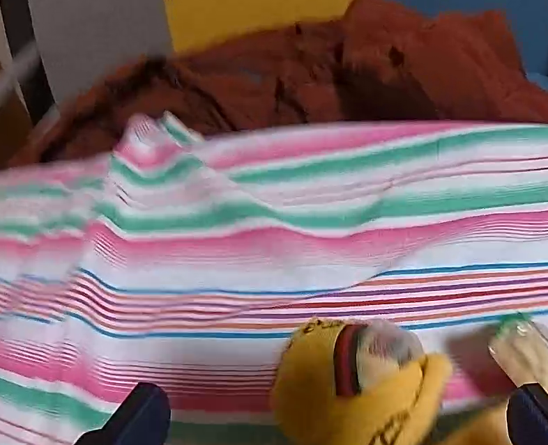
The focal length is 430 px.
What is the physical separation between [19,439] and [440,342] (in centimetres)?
24.6

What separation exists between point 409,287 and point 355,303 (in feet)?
0.096

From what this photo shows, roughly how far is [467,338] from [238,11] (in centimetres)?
73.3

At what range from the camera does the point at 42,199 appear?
363 mm

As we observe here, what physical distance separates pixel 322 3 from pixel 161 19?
323 mm

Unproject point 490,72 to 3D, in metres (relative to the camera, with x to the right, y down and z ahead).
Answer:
(0.158, -0.117, 0.280)

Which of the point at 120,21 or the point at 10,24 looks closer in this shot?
the point at 120,21

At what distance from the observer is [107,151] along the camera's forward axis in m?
0.557

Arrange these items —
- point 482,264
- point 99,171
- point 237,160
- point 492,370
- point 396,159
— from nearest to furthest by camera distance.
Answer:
1. point 492,370
2. point 482,264
3. point 396,159
4. point 237,160
5. point 99,171

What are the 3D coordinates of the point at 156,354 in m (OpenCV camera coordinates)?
(-0.066, 0.071, 0.222)

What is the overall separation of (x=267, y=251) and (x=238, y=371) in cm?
7.2

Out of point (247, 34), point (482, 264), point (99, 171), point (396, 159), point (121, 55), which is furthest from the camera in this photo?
point (121, 55)

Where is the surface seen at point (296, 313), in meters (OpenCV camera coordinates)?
(0.011, 0.047, 0.219)

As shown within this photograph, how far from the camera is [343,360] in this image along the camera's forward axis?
0.484 feet

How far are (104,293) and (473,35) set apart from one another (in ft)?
1.080

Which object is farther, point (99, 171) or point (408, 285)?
point (99, 171)

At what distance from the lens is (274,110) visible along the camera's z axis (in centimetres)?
58.9

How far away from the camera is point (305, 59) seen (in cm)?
58.3

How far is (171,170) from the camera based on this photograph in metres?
0.315

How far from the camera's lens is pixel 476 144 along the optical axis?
0.844ft

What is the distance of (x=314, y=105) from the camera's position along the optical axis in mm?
520

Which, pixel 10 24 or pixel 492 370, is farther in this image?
pixel 10 24

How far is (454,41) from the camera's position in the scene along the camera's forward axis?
0.294 meters
